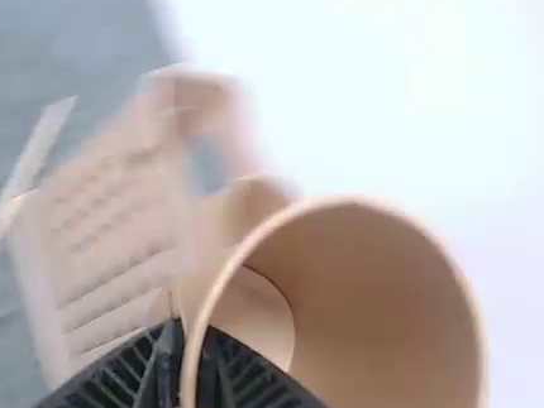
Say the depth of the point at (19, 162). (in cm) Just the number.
40.8

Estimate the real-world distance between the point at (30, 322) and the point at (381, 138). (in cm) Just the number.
32.7

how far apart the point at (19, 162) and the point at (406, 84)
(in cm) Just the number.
31.8

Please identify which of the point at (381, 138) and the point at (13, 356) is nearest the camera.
point at (13, 356)

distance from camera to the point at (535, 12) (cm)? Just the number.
46.4

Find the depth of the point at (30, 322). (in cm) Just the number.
35.8

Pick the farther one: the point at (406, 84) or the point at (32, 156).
point at (406, 84)

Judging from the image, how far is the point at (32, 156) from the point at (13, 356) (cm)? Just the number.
15.0

